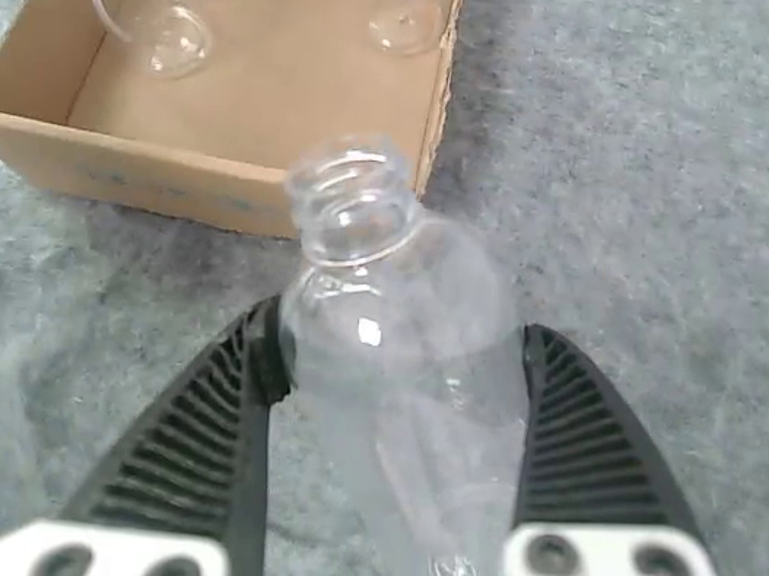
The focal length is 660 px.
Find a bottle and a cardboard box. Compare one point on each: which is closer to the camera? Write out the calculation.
Bottle: at (403, 339), depth ≈ 12.0 cm
Cardboard box: at (60, 59), depth ≈ 26.3 cm
Compare the depths: 12.0 < 26.3
Closer: bottle
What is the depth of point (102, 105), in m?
0.289
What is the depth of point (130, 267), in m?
0.259
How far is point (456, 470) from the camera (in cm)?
12.4
